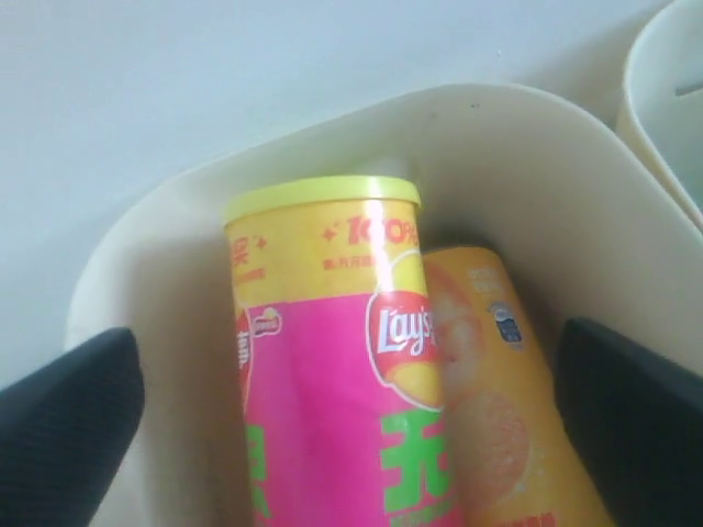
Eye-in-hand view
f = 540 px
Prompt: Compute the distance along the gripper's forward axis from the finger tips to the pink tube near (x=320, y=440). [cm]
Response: 2.1 centimetres forward.

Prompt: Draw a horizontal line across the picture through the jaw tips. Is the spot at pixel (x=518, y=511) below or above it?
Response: The spot at pixel (x=518, y=511) appears below the jaw tips in the picture.

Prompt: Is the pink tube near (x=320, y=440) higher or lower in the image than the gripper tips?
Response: In the image, the pink tube near (x=320, y=440) appears lower than the gripper tips.

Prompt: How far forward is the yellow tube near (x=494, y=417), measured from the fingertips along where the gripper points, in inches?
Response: 2.4 inches or so.

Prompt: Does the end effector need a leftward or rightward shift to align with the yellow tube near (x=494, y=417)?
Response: Going by the photo, right.

